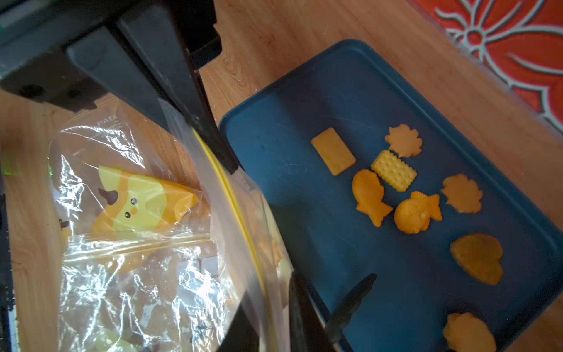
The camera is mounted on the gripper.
At what distance from the camera does the spot at pixel column 189, row 86 appear in inches?
Answer: 3.6 inches.
Tell me the distance from the camera to the spot at pixel column 215, row 136. (in inches)
Answer: 4.0 inches.
How far away does the spot at pixel column 308, row 33 sit from the point where this was shot in inches?
Answer: 13.4 inches.
Is the spot at pixel column 421, row 138 nearer to the camera than the spot at pixel column 257, row 313, or the other way round?
Answer: The spot at pixel column 257, row 313.
Looking at this photo, what's the depth of the spot at pixel column 125, row 212 in inches?
Answer: 9.4 inches.
What is the direct line distance between the spot at pixel column 313, row 92 and the spot at pixel column 308, row 33 in inches?
Answer: 4.7 inches.
